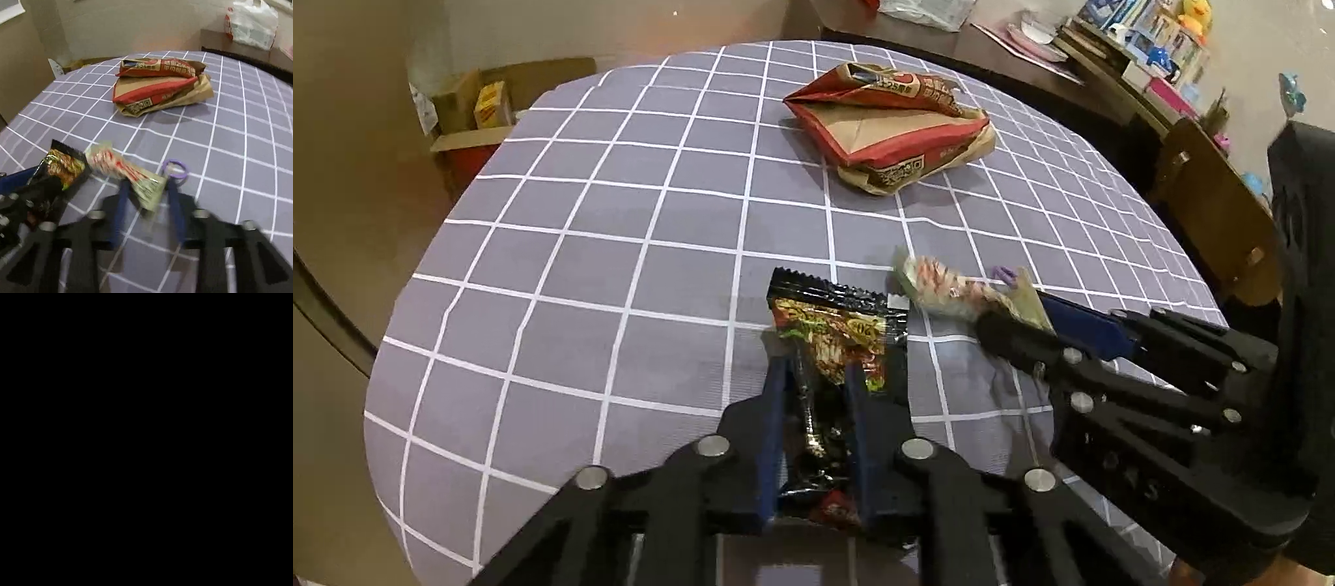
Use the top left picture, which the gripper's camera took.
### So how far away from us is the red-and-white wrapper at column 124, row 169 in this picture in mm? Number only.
124

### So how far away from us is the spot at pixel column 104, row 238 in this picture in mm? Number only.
63

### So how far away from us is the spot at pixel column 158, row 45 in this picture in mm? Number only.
893

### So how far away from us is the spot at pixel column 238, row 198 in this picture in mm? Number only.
115

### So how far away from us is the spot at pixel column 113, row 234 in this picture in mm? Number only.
66

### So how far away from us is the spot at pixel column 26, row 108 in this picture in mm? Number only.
227

